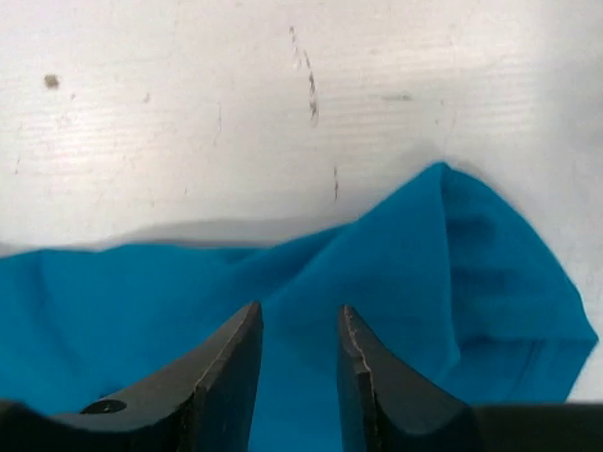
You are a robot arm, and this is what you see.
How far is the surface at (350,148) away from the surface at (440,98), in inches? 1.5 inches
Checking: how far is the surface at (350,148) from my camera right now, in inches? 7.6 inches
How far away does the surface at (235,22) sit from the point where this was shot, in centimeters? 19.5 centimeters
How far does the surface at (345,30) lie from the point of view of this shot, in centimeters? 18.7 centimeters
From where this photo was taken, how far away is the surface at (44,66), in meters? 0.217 meters
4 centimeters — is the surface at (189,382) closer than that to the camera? No
